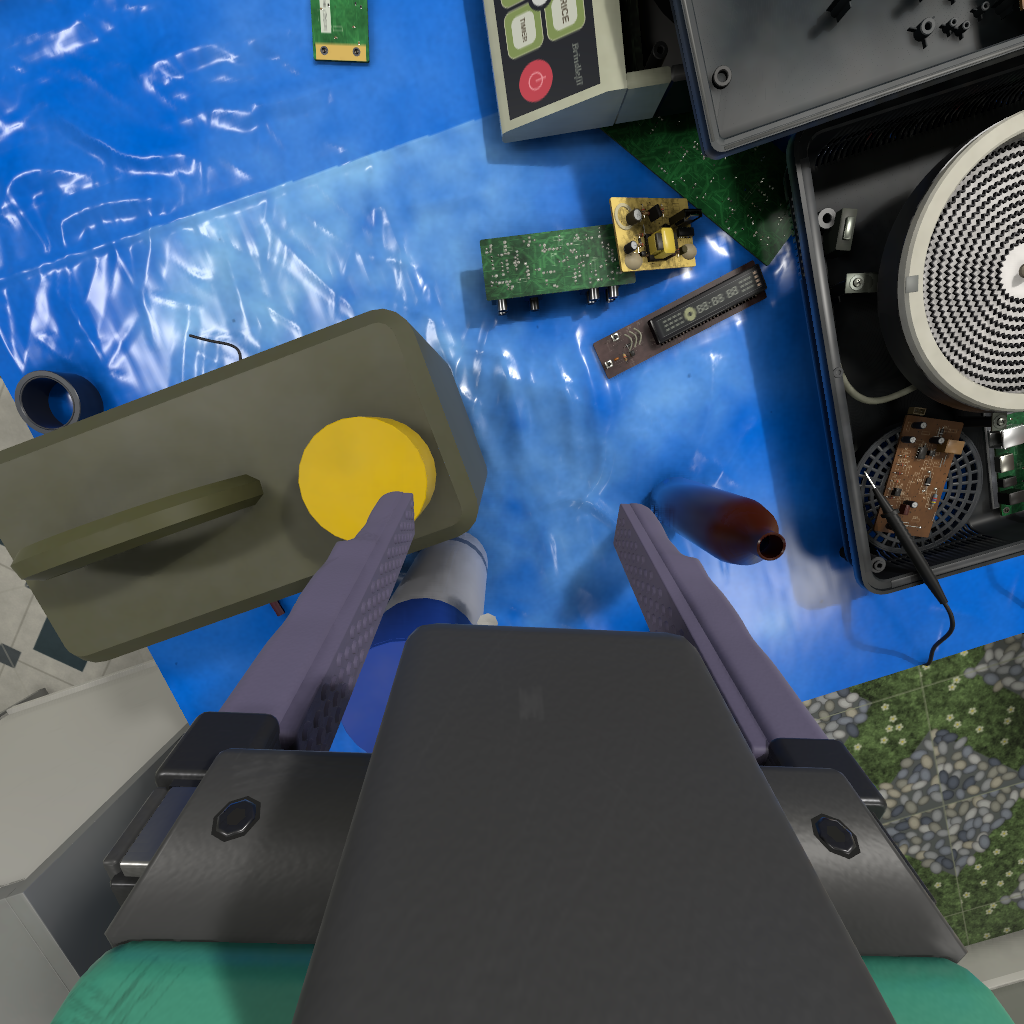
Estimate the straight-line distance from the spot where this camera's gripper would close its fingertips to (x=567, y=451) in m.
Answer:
0.26

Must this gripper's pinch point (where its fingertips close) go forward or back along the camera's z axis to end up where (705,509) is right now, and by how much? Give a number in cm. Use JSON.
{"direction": "forward", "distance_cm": 15.3}

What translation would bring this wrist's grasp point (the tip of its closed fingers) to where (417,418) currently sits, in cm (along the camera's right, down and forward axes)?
(-4.8, -4.8, 6.0)

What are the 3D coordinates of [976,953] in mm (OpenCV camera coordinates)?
(1419, 1349, 1422)

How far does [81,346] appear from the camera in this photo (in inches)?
15.51

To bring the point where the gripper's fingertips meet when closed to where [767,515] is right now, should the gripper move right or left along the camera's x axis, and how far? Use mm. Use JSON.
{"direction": "right", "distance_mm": 161}

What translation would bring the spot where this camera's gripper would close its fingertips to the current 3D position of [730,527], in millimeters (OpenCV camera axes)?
(138, 7, 128)

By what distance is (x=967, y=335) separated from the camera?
0.35m

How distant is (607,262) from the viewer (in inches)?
14.41

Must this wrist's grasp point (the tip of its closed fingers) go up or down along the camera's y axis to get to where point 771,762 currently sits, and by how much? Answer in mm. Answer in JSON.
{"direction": "down", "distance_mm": 38}

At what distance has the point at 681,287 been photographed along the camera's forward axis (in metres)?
0.40

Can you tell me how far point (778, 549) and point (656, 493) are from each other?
0.476ft

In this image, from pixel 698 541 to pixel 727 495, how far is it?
1.47 inches

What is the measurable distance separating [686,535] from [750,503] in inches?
2.41

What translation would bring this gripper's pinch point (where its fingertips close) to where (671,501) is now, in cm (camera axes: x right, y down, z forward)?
(12.9, -1.1, 21.1)

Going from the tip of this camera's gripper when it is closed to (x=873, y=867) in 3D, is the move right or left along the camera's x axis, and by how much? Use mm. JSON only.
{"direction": "right", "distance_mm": 38}

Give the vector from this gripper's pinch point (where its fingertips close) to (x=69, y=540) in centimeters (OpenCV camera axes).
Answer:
(-17.9, 0.9, 1.8)

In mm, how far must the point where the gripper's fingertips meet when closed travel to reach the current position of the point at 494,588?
287

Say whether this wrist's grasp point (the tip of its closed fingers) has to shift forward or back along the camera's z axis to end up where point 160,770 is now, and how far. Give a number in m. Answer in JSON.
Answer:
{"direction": "back", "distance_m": 0.105}

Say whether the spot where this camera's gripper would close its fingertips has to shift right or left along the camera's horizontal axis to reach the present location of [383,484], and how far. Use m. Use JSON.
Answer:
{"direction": "left", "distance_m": 0.058}
